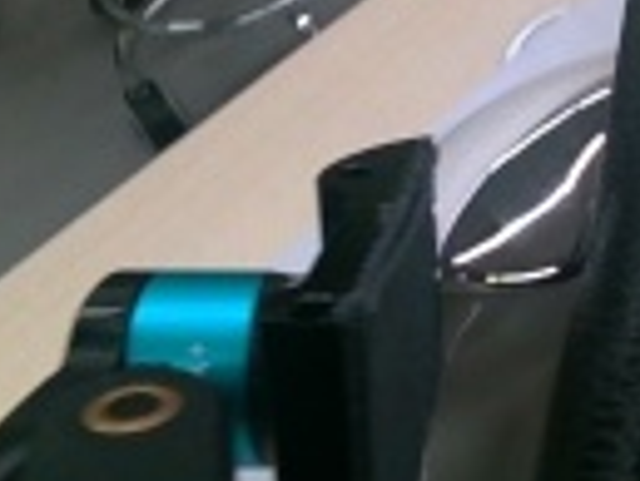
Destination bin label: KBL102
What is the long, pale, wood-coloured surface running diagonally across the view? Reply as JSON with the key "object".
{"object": "tabletop"}
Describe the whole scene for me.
Black hardware fills the front of a blurry close-up view, and part of it has a bright teal band. Behind it is a light surface, with a shiny, curved, reflective object on the right. A dark cable hangs in the grey area at the upper left.
is the spot at column 468, row 443 more distant from the lens than the spot at column 37, row 240
No
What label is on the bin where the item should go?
KBL102
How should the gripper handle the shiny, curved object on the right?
Grip it gently and steadily, since its smooth surface could slip or get scratched.
Please give distance of the spot at column 498, row 230 from the spot at column 37, row 240.
About 1.119 m
